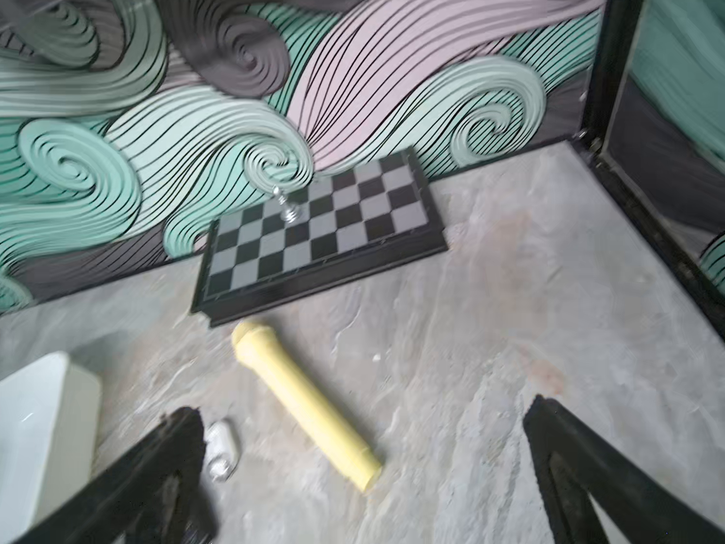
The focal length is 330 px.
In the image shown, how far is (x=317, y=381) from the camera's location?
38.7cm

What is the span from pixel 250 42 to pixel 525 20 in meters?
0.359

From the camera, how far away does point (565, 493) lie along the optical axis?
8.3 centimetres

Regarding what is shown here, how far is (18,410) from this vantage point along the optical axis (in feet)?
1.527

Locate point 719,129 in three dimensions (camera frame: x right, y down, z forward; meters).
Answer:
(0.350, -0.130, 0.319)

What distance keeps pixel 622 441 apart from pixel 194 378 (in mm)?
478

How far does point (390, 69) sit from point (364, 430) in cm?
43.4

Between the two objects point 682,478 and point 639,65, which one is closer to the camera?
point 682,478

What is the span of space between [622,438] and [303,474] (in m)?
0.290

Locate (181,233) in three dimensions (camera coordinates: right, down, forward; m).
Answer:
(-0.339, -0.066, 0.617)

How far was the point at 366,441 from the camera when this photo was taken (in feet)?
1.083

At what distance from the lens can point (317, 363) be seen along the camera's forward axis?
402mm

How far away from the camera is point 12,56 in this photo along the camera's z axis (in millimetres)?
418

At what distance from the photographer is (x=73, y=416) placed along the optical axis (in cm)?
42.1

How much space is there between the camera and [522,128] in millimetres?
525

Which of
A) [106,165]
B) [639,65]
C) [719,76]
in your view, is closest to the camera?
[719,76]

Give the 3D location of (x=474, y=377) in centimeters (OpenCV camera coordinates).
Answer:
(11.7, 10.3, 34.2)

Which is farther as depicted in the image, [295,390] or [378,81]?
[378,81]

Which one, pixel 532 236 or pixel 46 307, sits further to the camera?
pixel 46 307

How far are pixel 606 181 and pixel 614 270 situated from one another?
5.48 inches

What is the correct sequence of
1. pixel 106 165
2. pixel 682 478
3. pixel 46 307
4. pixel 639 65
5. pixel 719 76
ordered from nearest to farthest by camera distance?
pixel 682 478
pixel 719 76
pixel 639 65
pixel 106 165
pixel 46 307

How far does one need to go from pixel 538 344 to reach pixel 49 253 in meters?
0.833

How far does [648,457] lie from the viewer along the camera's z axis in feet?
0.864
